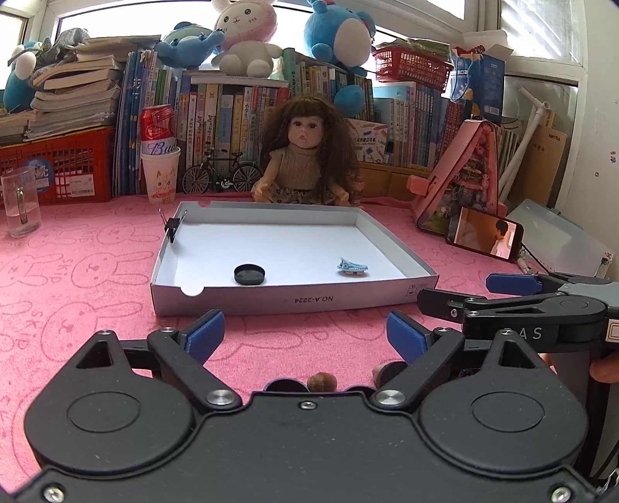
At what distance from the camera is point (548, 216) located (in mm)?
546

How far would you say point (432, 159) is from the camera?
746mm

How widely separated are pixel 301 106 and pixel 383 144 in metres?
0.26

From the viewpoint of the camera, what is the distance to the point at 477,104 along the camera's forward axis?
0.67 m

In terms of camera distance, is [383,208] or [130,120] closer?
[130,120]

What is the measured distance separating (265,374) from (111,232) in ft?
1.07

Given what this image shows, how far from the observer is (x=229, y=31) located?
1.695 feet

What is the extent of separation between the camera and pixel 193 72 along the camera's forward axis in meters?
0.48

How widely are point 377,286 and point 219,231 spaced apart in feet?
0.80

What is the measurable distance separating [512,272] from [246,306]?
0.47m

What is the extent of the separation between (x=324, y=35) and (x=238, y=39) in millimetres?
197

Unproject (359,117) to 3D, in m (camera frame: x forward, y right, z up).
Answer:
(0.640, 0.124, 0.305)

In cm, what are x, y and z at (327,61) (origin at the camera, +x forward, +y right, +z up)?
(58.2, 4.5, 42.8)

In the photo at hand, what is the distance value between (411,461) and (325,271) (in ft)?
1.03

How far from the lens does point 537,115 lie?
0.59m

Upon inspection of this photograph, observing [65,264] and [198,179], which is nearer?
[65,264]

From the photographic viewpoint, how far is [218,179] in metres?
0.57

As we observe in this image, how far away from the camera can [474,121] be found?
472 mm

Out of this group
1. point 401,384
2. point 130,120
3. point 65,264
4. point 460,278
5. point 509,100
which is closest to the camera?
point 401,384

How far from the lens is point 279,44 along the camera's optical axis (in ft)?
1.95

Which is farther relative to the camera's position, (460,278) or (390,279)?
(460,278)

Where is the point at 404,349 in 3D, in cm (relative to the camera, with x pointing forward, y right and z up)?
(11.5, 4.2, -4.6)

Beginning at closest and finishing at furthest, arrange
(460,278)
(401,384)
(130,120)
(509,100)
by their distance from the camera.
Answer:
(401,384), (460,278), (130,120), (509,100)
